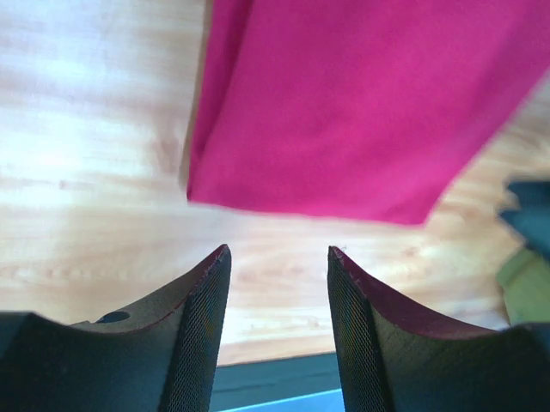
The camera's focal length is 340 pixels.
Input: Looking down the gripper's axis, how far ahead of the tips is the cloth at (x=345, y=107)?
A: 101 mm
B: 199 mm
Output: A
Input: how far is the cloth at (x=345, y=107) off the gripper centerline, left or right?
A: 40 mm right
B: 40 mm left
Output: A
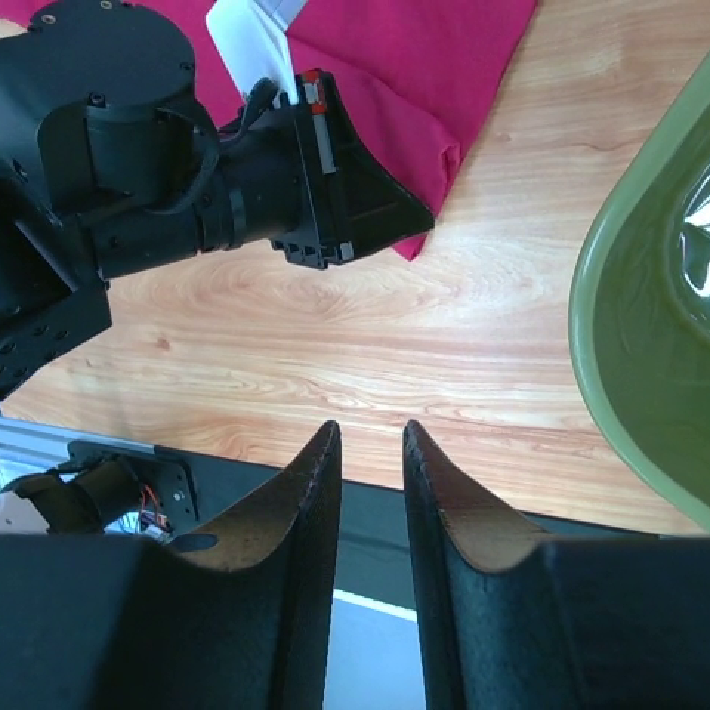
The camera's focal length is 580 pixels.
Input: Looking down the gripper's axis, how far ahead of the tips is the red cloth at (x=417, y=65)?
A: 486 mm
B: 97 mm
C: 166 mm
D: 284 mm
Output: D
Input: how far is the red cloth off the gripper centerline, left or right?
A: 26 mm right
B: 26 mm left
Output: A
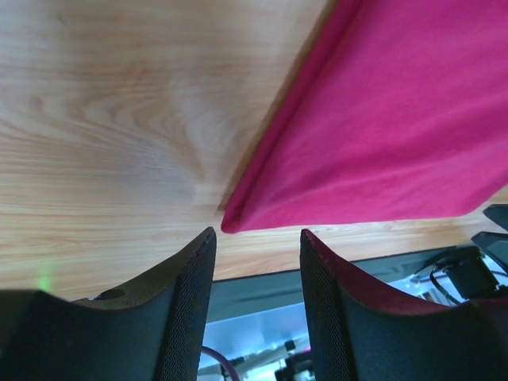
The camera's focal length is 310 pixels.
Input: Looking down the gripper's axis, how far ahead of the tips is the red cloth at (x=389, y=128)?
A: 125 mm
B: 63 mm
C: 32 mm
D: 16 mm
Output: C
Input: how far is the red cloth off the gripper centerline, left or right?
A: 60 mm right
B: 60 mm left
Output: A
